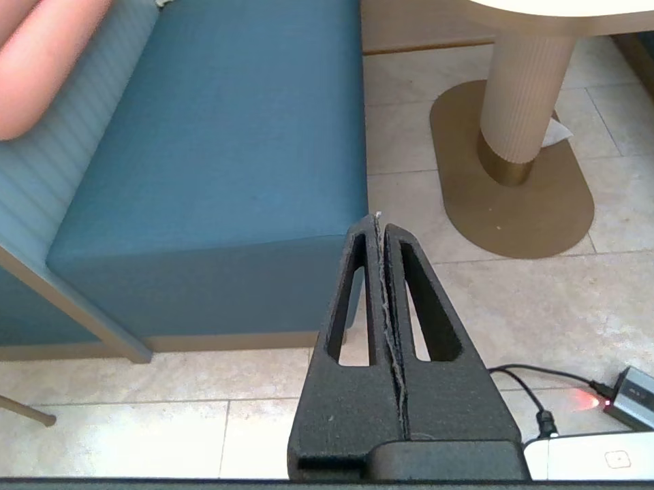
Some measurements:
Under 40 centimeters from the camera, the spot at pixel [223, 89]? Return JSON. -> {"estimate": false}
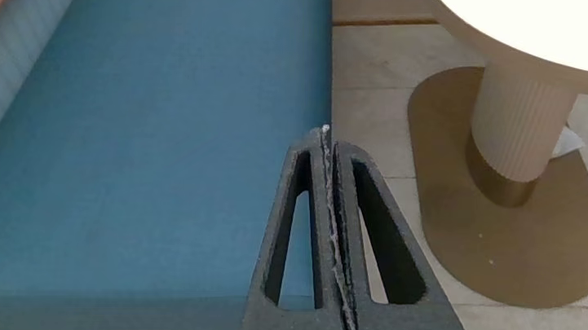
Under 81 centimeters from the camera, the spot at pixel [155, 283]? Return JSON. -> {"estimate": true}
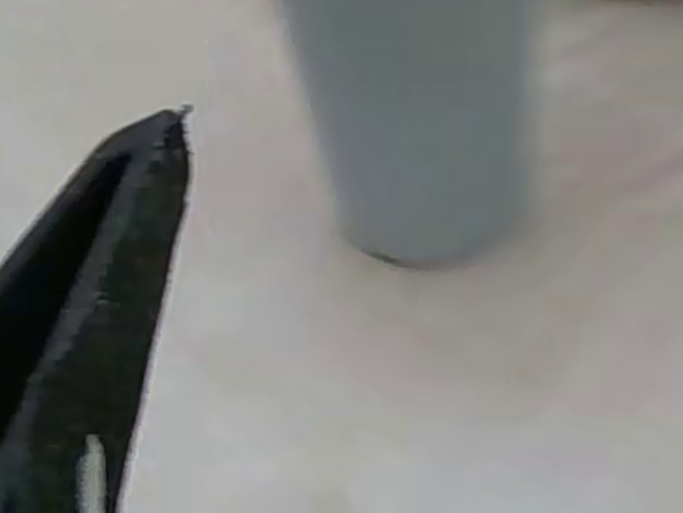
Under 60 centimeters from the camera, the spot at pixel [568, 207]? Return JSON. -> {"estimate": true}
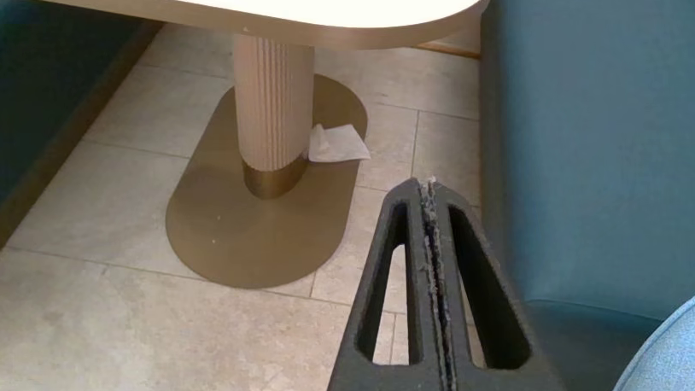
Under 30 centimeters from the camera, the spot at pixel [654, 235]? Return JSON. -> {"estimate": false}
